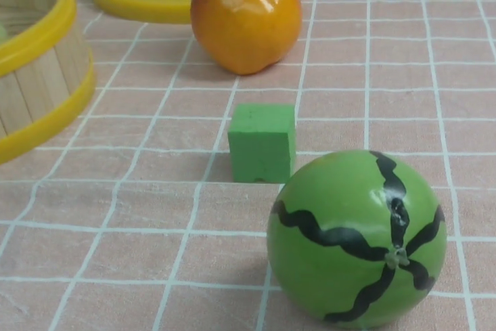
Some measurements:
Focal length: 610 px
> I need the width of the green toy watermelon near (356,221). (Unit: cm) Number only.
7.2
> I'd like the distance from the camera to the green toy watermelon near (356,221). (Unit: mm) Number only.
228
